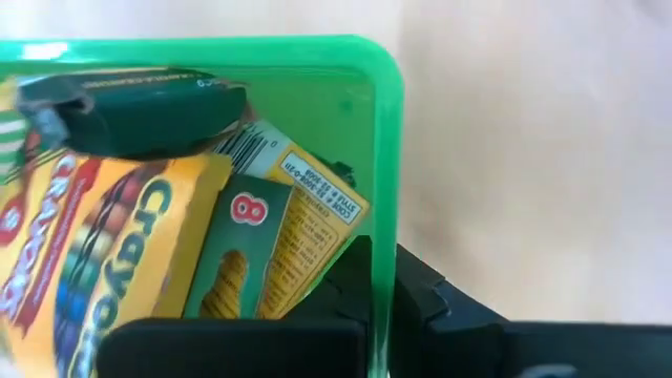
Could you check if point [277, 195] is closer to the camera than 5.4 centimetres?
no
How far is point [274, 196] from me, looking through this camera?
It's roughly 9.5 centimetres from the lens.
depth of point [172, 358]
Roughly 3.6 centimetres.
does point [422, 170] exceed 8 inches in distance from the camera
no
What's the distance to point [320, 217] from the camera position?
9.6 centimetres from the camera.
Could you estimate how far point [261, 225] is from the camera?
Around 9.3 centimetres.
